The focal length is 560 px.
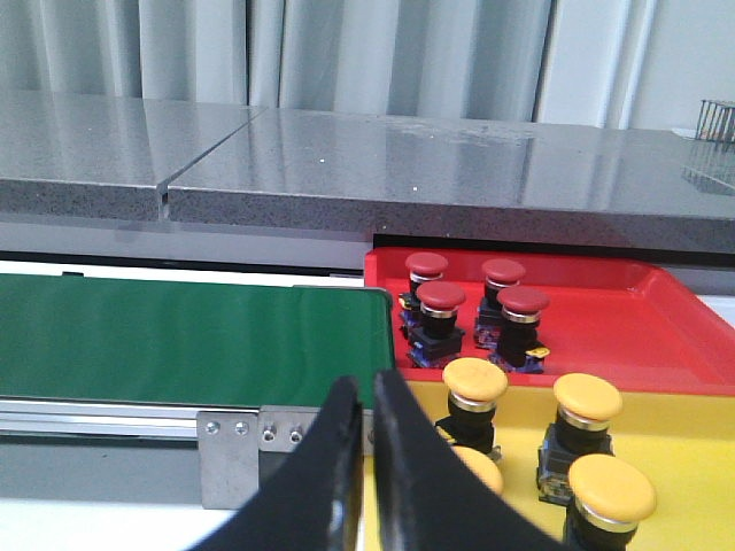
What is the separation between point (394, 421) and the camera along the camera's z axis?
9.1cm

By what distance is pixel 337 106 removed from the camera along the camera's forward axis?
4.167ft

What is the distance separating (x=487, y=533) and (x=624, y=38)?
1.268m

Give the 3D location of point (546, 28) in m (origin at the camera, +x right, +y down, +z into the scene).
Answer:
(0.374, -0.481, 1.171)

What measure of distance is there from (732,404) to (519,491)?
175 mm

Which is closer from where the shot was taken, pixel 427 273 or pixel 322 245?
pixel 427 273

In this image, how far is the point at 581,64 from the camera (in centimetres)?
116.5

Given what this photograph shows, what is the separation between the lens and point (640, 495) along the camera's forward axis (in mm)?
253

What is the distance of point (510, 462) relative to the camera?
1.228 ft

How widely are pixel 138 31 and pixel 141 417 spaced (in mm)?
1109

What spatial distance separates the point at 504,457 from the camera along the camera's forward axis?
379mm

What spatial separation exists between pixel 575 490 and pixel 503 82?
3.655ft

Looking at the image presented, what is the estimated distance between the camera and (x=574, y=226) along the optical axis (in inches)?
23.39

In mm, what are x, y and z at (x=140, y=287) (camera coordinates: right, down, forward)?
(-169, 19, 430)

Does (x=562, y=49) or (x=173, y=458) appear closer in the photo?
(x=173, y=458)

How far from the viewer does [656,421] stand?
1.320 ft

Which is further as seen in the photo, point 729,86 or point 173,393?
point 729,86

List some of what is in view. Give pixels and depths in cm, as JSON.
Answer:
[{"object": "yellow tray", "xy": [689, 418], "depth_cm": 40.2}, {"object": "red tray", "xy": [620, 333], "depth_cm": 54.2}, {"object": "green belt", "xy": [173, 333], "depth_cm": 37.2}]
